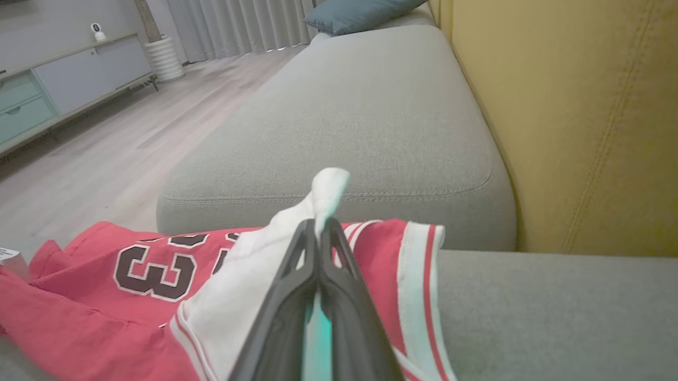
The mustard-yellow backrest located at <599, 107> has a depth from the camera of 11.3 in.
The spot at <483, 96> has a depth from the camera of 24.6 in.
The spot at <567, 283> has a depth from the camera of 9.1 in.
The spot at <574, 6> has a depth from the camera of 11.9 in.
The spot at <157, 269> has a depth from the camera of 10.3 in.
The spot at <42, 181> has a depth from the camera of 59.4 in.
